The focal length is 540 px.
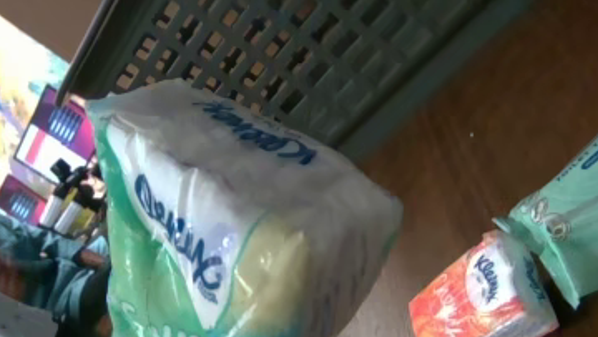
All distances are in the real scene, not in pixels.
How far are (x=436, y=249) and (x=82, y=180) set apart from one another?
2042 mm

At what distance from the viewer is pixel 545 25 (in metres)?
0.420

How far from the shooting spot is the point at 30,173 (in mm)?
2533

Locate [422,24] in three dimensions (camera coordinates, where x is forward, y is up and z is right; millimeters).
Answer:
(473, 121, 103)

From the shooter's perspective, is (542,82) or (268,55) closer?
(542,82)

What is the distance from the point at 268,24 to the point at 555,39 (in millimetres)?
217

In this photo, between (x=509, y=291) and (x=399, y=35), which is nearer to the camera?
(x=509, y=291)

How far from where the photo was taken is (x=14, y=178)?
253.6 cm

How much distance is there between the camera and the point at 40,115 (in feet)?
7.987

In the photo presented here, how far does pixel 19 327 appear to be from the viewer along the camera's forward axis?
1.404 ft

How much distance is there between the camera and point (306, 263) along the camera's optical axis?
0.203ft

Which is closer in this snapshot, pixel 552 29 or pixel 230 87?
pixel 552 29

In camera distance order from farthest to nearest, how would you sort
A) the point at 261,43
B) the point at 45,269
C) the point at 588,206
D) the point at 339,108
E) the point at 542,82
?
the point at 45,269, the point at 339,108, the point at 261,43, the point at 542,82, the point at 588,206

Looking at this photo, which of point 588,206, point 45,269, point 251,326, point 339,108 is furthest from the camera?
point 45,269

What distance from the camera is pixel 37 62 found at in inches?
90.48

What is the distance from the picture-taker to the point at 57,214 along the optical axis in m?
2.184

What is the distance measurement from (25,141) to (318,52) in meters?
2.392

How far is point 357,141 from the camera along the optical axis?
0.540 m

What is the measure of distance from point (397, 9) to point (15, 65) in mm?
2278

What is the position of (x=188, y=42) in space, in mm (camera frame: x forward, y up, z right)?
(462, 107, -96)

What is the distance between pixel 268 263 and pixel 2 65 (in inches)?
102.80

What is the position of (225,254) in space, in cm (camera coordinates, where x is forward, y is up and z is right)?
(6.7, -1.1, -0.9)

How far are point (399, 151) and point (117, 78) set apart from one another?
25.9 cm
